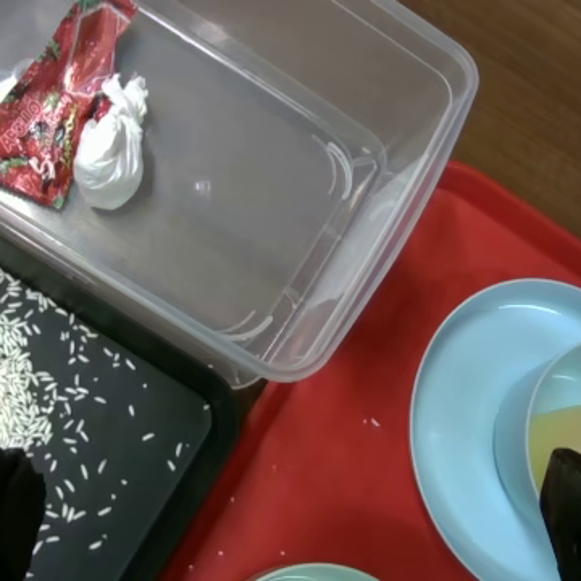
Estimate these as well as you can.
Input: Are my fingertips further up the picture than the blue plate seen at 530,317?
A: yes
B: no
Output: B
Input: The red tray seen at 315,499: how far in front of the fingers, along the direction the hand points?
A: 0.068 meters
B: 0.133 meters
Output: B
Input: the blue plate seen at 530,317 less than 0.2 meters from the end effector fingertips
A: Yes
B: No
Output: B
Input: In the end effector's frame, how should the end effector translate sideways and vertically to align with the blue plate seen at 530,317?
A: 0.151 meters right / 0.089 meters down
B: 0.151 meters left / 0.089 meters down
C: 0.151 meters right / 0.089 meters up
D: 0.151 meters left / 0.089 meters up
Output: A
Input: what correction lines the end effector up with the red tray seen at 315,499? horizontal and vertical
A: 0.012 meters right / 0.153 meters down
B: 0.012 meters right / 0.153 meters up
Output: A
